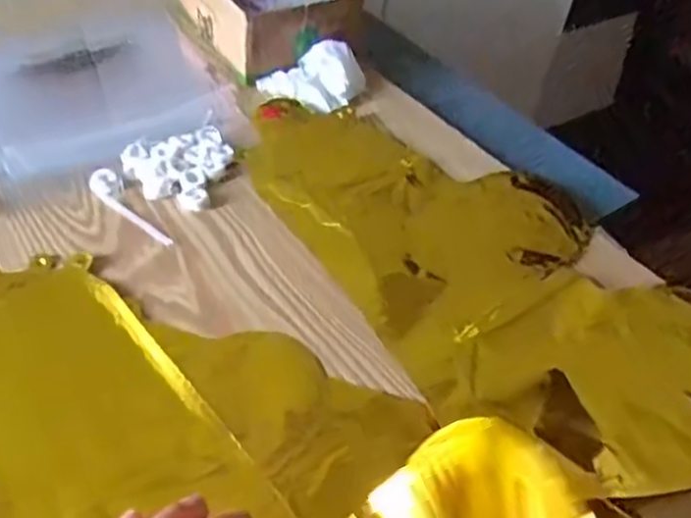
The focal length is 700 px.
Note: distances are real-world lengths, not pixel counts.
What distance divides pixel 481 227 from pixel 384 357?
153mm

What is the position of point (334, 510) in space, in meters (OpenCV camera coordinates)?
(-0.006, 0.131, 0.362)

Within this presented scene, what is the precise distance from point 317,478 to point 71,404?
14.7 centimetres

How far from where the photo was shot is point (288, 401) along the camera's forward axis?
407mm

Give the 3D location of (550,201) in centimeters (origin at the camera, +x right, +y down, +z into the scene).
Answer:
(16.3, -4.6, 56.3)

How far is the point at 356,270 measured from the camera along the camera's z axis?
1.577 ft

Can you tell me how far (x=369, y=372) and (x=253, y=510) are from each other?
11.0cm

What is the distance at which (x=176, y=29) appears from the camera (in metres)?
0.710

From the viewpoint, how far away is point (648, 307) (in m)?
0.481

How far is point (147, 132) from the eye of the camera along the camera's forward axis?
1.911 ft

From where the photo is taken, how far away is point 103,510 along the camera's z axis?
35.3 cm

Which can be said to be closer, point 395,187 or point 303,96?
point 395,187

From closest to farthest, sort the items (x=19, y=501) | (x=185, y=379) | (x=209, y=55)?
(x=19, y=501)
(x=185, y=379)
(x=209, y=55)

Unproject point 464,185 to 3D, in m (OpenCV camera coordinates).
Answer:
(0.096, -0.059, 0.566)

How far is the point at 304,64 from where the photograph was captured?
0.654 meters

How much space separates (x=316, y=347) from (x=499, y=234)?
0.177 metres

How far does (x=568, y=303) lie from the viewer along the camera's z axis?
0.479 metres

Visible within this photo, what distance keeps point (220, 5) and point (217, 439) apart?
16.13 inches

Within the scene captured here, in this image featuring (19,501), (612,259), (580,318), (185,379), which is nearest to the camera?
(19,501)

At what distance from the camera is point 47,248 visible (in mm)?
477

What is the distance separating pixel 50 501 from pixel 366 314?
0.703 ft

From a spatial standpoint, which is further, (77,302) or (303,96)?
(303,96)
